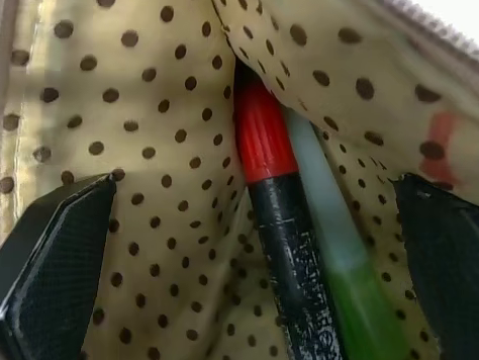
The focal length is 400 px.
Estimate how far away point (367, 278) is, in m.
0.117
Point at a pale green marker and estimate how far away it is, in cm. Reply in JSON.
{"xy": [353, 299], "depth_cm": 11.6}
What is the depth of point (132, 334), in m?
0.107
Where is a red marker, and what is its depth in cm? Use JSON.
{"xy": [264, 147], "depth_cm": 11.7}
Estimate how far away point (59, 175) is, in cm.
8.8
